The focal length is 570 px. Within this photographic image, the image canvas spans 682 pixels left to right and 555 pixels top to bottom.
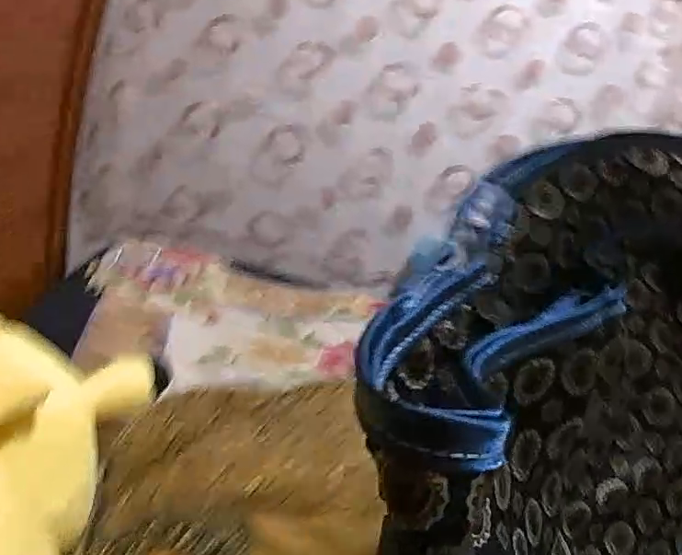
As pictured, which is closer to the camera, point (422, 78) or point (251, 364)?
point (251, 364)

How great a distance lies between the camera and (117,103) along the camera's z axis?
1.945m

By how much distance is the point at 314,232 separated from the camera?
210.4cm

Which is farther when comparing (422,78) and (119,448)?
(422,78)

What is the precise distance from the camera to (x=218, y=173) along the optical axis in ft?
6.665

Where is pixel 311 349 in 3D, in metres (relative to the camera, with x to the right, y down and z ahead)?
(-0.062, 0.147, 1.171)

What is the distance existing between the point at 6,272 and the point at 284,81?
4.220 ft

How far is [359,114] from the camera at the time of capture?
6.539 feet

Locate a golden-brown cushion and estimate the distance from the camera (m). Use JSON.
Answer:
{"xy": [220, 514], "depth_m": 0.258}

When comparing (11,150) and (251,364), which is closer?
(11,150)

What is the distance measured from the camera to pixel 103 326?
0.965 metres

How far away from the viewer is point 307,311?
4.361ft

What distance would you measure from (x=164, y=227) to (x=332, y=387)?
1.879m

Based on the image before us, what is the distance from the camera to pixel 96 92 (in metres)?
1.924

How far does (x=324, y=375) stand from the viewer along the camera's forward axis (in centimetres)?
107.9

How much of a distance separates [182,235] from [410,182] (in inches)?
33.88

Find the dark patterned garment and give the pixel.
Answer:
(607, 412)

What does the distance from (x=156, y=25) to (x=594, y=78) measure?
63.53 inches

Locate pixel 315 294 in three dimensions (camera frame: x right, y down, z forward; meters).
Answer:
(-0.063, 0.042, 1.415)
